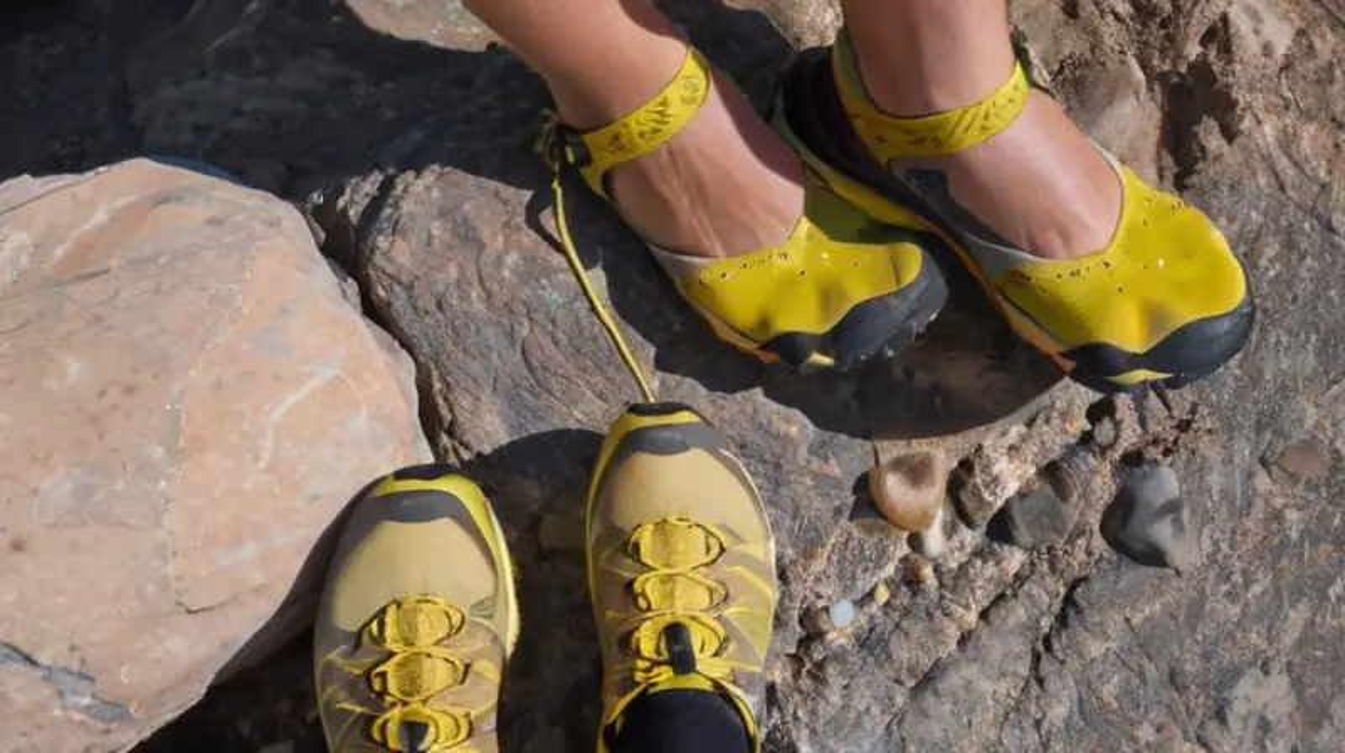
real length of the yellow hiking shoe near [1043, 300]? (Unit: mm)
249 millimetres
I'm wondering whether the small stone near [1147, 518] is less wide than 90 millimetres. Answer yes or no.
yes
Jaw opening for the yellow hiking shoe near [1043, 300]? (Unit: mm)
90 millimetres
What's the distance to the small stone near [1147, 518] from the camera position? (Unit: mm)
1014 millimetres
